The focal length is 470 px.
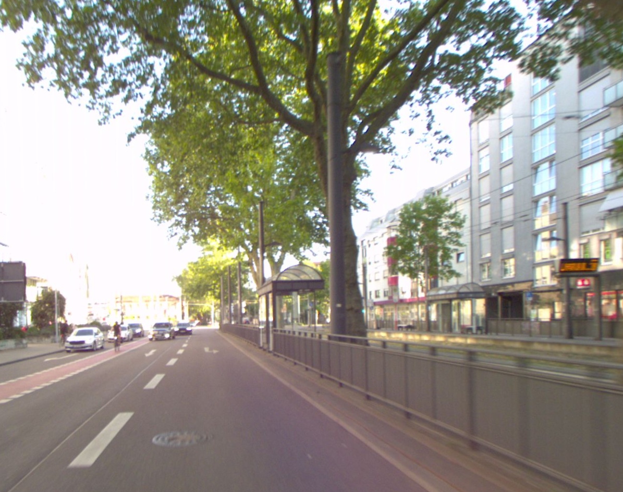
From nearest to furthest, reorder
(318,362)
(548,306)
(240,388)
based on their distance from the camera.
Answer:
1. (318,362)
2. (240,388)
3. (548,306)

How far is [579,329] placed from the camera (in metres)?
24.8

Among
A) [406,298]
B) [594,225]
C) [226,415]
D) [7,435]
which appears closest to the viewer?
[7,435]

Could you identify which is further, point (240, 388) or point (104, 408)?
point (240, 388)

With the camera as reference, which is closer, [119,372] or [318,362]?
[318,362]

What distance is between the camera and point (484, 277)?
53.0m

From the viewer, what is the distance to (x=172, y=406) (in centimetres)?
849

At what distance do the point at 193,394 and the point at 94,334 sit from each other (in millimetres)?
20788

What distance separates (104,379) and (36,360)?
426 inches

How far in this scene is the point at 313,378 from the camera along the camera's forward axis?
1102 centimetres

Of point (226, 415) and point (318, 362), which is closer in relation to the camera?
point (226, 415)

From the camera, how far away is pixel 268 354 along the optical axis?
17.6 metres

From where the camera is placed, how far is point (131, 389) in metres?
10.9

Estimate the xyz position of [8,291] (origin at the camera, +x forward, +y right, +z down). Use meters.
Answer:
(22.18, -15.96, 2.12)

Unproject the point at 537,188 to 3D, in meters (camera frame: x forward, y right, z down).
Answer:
(47.12, 17.98, -4.29)

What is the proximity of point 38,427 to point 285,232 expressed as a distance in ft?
52.8

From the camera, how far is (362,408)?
24.3 feet

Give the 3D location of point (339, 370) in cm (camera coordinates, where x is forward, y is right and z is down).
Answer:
(869, 44, 226)

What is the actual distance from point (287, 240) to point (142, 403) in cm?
1457

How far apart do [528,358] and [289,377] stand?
10441 millimetres

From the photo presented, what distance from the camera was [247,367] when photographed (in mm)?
15442

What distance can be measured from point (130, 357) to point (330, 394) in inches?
588

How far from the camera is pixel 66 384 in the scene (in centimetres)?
1186
